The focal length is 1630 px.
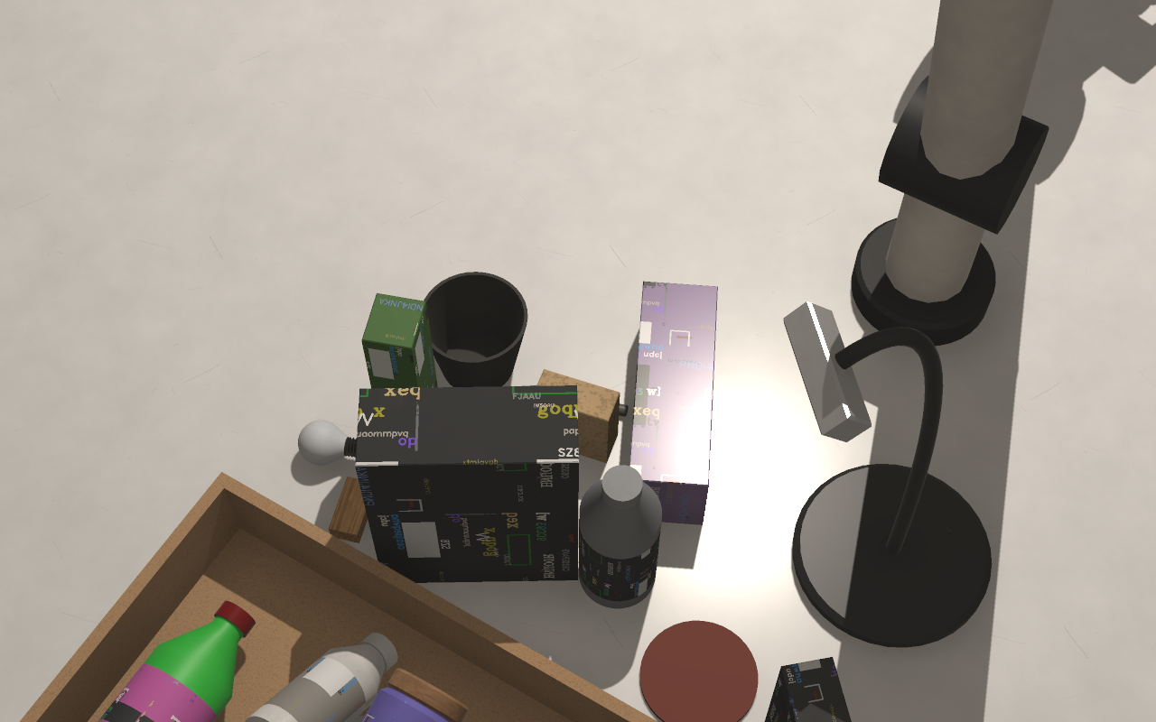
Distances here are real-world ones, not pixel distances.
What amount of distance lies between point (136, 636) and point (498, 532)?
0.30 meters

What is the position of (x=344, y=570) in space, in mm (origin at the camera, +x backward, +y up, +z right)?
(-1288, -166, -184)

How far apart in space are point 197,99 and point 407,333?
49.0cm

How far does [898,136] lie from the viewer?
4.229ft

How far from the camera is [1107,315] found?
57.92 inches

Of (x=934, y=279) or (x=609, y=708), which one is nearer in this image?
(x=609, y=708)

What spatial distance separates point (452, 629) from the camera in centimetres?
125.4

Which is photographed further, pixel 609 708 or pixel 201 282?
pixel 201 282

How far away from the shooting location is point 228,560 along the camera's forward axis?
1338mm

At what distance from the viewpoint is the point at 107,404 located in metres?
1.42

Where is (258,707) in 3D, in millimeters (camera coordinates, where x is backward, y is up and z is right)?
(-1272, -270, -249)

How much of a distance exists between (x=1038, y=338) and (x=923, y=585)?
28.1cm

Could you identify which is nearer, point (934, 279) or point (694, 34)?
point (934, 279)

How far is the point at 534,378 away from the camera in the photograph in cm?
143.4

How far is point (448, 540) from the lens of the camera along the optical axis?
49.72 inches

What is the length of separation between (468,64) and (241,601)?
1.972 ft

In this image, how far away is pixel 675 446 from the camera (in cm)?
131.7
